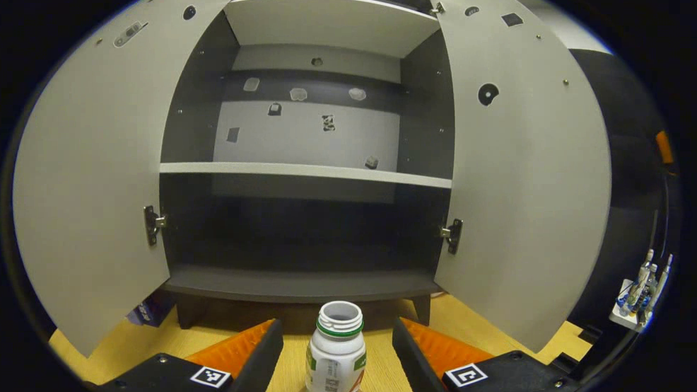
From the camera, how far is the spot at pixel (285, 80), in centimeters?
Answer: 52.0
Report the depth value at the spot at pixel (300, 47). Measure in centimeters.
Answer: 51.8
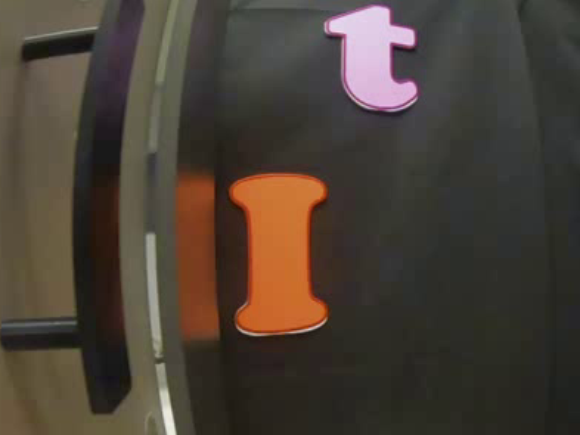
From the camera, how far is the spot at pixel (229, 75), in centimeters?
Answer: 93.2
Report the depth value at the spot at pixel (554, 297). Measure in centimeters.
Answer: 94.4
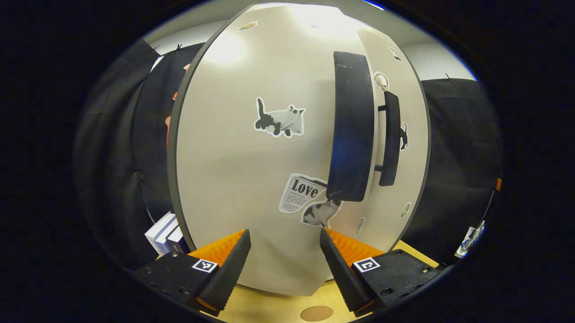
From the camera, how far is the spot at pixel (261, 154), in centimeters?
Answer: 14.6
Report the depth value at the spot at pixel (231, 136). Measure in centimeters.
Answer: 13.8
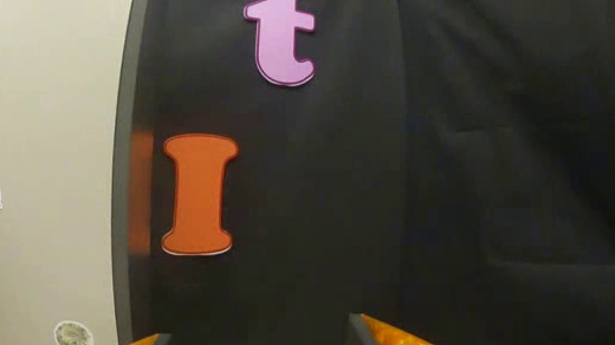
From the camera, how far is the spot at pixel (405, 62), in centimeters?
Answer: 119.5
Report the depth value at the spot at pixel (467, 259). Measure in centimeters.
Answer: 95.0
